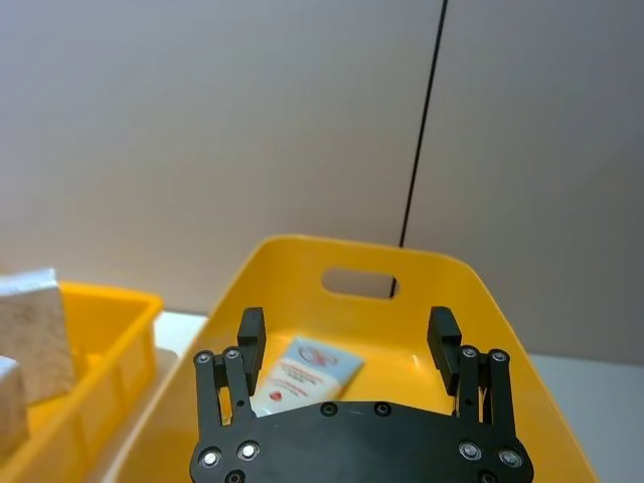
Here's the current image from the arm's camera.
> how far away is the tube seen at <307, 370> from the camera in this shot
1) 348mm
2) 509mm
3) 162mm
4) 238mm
1
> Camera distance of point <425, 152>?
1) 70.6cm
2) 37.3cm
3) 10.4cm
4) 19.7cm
2
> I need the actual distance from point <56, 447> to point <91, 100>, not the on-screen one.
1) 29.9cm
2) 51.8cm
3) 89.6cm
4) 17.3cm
1
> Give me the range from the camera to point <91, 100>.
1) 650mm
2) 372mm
2
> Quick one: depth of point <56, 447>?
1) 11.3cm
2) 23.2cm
2
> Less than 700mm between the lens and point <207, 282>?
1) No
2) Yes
2
